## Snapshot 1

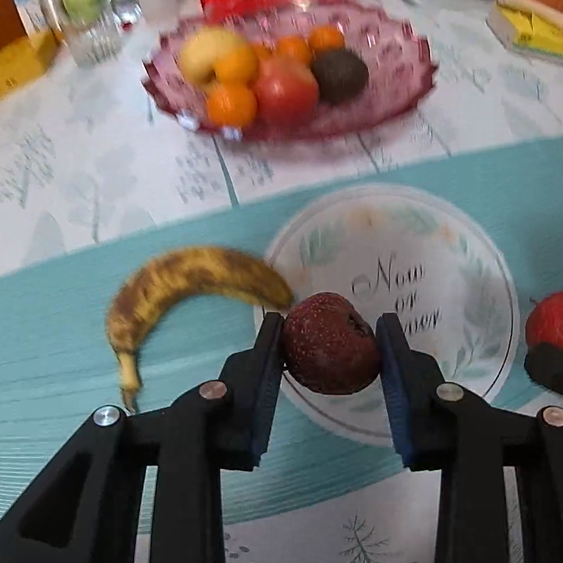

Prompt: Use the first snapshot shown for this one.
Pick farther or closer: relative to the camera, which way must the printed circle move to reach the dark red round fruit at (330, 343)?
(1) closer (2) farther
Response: 1

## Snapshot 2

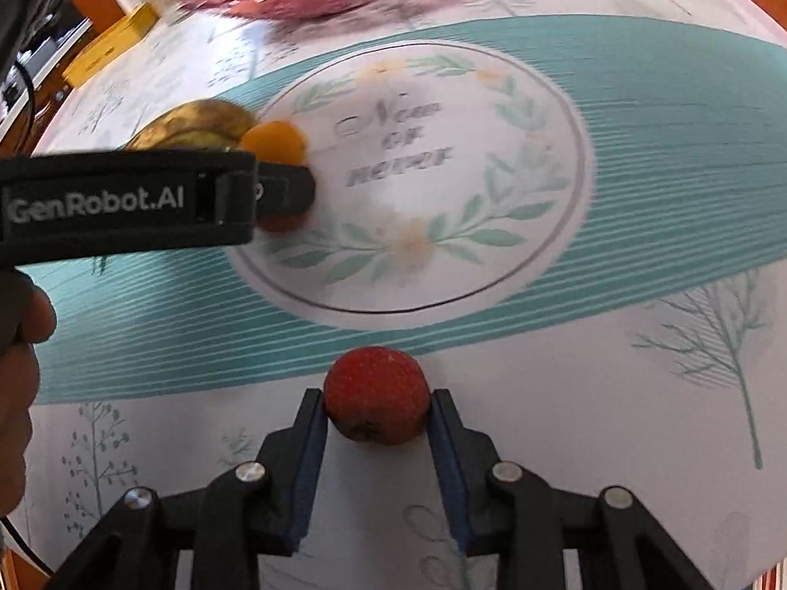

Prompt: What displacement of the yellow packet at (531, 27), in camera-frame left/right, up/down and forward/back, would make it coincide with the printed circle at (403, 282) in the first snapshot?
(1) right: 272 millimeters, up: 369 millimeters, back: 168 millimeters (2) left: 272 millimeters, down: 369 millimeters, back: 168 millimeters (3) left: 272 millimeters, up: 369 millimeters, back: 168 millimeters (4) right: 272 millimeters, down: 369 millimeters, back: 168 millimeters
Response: 2

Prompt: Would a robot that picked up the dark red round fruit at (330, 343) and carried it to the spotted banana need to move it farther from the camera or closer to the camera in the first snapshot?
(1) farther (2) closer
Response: 1

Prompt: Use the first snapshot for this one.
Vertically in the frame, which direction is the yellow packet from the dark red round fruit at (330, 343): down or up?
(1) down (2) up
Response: 2

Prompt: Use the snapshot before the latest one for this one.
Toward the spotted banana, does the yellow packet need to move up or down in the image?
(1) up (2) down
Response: 2

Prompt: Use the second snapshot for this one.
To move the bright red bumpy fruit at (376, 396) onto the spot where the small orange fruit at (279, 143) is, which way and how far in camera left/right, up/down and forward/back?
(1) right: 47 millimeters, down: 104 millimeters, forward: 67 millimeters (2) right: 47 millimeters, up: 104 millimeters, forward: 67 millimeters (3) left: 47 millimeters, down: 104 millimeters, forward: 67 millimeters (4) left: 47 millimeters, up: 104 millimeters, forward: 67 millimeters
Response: 4

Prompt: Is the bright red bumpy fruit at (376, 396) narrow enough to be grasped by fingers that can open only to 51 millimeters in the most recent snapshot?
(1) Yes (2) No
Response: 1

